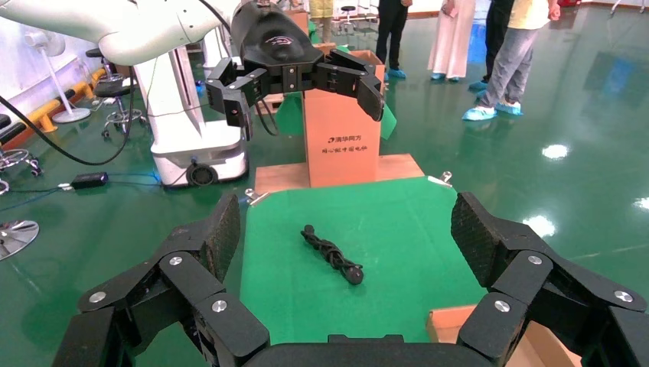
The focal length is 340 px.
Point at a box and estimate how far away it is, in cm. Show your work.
Position in the image: (341, 130)
Endpoints: (305, 138), (380, 135)
Span in the image = √((380 - 305)² + (138 - 135)²) = 75 px
Real span ≈ 40.3 cm
Distance from the camera = focal length · real span / span in the image = 340 · 40.3 / 75 = 182.7 cm
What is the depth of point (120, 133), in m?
3.05
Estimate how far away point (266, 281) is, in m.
0.70
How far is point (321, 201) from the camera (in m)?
0.93
